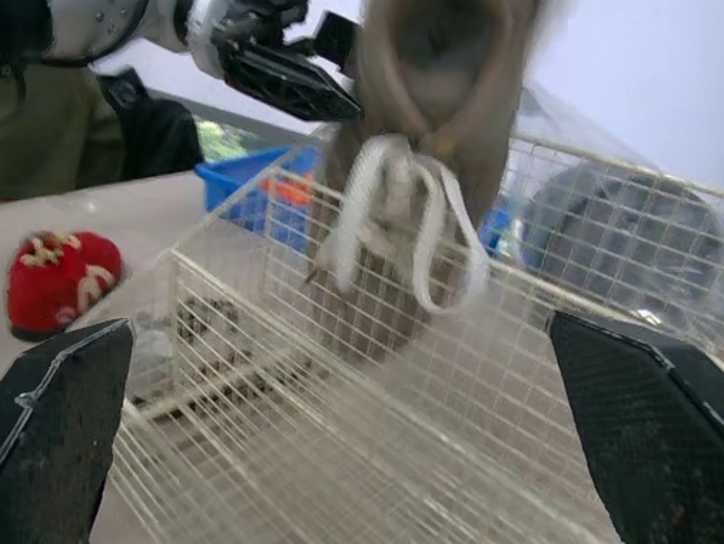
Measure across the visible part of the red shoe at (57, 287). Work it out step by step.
Real size ~ 8.7 cm
Edge pixels: (7, 287), (115, 287)
Size in the image = 115 - 7 = 108 px
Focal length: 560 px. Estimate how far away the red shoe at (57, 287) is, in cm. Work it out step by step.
Distance from the camera = focal length * real size / size in the image = 560 * 8.7 / 108 = 45.1 cm
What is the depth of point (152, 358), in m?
0.380
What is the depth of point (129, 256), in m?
0.581
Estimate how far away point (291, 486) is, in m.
0.335
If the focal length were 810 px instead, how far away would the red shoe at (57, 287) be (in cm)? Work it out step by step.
Distance from the camera = focal length * real size / size in the image = 810 * 8.7 / 108 = 65.2 cm
